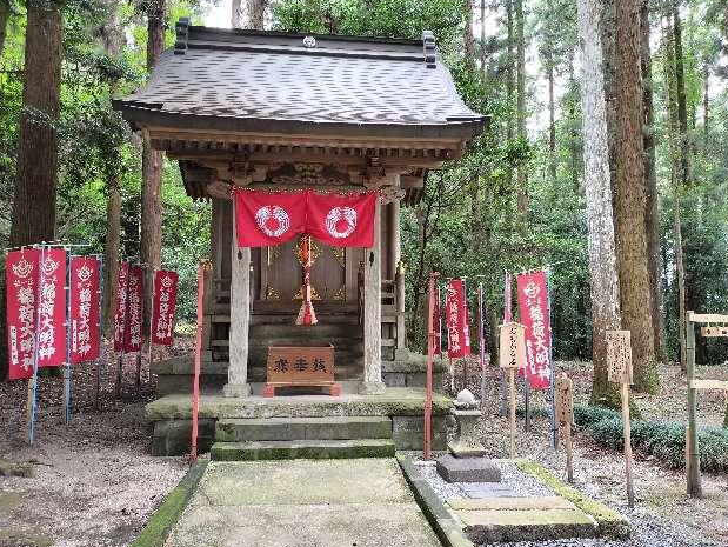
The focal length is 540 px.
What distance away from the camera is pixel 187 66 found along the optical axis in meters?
9.02

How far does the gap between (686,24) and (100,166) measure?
20310mm

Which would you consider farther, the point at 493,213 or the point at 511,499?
the point at 493,213

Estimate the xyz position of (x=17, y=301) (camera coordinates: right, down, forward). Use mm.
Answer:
(-4591, 373, 7153)

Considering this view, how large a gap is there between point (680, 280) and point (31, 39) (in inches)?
668

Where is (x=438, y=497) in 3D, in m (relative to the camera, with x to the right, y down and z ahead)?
(0.68, 2.04, 4.91)

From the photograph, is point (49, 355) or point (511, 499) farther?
point (49, 355)

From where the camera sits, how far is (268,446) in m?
6.36

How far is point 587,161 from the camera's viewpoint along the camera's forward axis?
9.04 meters

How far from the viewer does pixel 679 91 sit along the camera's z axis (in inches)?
670

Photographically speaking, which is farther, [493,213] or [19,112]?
[493,213]

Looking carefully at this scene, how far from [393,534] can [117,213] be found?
13467 mm

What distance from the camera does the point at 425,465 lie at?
20.4 feet

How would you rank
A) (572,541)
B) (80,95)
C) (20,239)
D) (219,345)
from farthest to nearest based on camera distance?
1. (80,95)
2. (20,239)
3. (219,345)
4. (572,541)

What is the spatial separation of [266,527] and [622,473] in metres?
4.48

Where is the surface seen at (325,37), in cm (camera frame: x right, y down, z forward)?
(-74, -448, 1019)

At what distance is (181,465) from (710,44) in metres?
20.2

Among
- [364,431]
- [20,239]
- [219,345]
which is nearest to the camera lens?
[364,431]

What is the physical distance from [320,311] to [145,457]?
12.3ft

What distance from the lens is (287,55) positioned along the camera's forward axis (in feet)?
32.3

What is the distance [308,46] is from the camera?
10.1 meters

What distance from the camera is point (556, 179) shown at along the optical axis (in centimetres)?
2317

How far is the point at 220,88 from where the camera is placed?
8.15 meters
